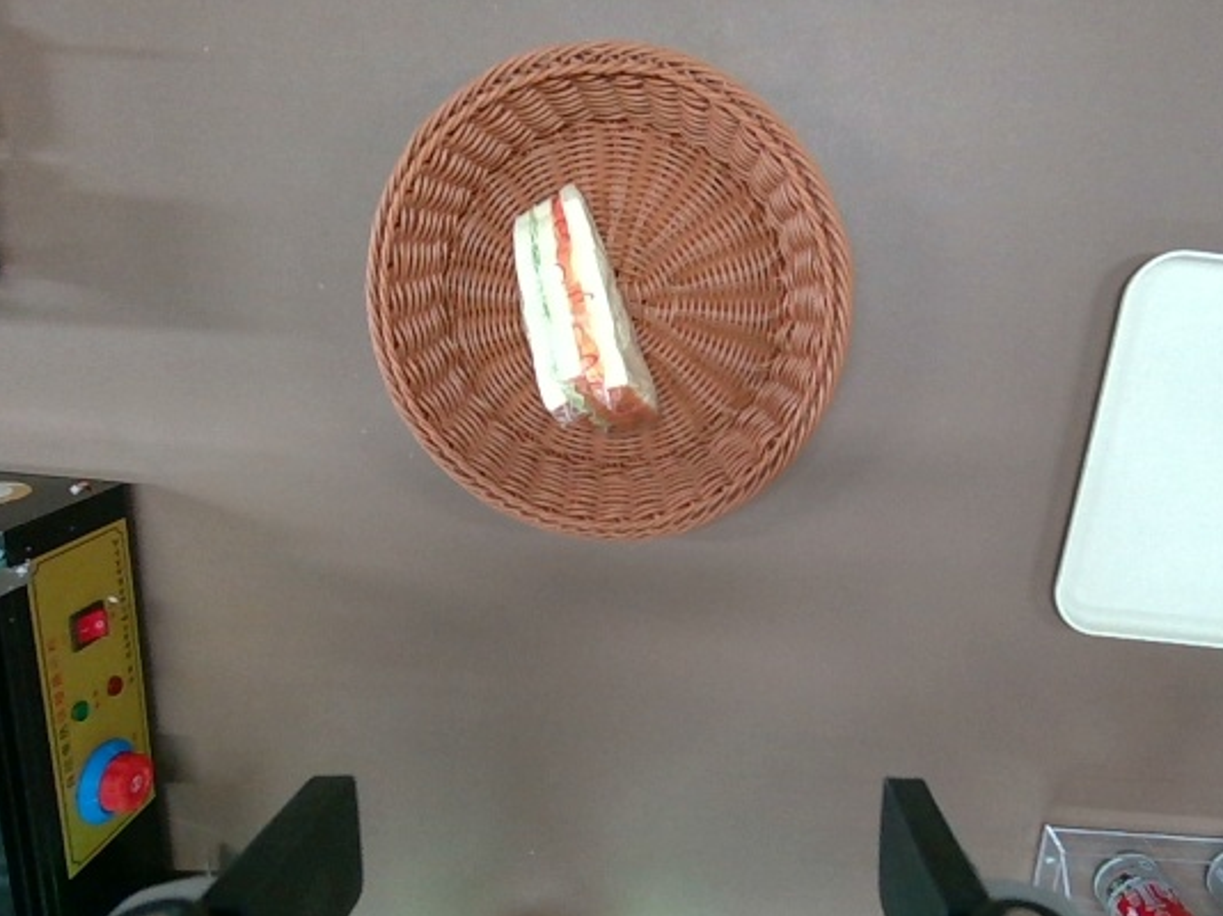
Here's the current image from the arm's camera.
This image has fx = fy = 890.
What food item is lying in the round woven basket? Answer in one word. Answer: Sandwich
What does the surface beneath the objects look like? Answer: It is a plain, smooth, greyish-brown surface.
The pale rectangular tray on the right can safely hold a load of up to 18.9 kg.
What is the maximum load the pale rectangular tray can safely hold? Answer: The tray can safely hold up to 18.9 kg.
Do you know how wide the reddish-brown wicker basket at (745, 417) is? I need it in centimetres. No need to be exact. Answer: About 29 cm.
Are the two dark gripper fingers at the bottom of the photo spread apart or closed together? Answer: The gripper fingers are spread apart.
